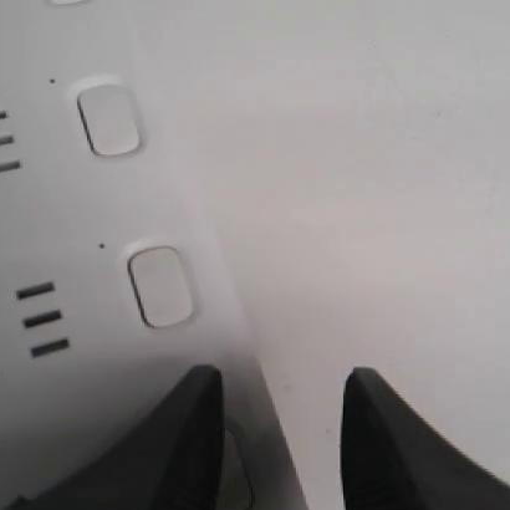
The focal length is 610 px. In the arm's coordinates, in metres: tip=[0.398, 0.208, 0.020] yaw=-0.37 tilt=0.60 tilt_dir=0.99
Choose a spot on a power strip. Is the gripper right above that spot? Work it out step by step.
Power strip: at (56, 286)
Going straight down, the gripper lands at: (279, 443)
Offset right in the picture ≈ -0.046 m
Offset up in the picture ≈ 0.030 m
Picture right, in the arm's axes = (cos(yaw), sin(yaw)) = (cos(-0.37), sin(-0.37)) = (0.932, -0.362)
Picture up, in the arm's axes = (-sin(yaw), cos(yaw)) = (0.362, 0.932)
Move = offset right · picture right + offset up · picture up = -0.046 · (0.932, -0.362) + 0.030 · (0.362, 0.932) = (-0.032, 0.045) m
New position = tip + move = (0.398, 0.208) + (-0.032, 0.045) = (0.366, 0.253) m
Distance to move = √((-0.032)² + 0.045²) = 0.055 m
Lined up (within 0.02 m)? 0.055 ≥ 0.02, so no
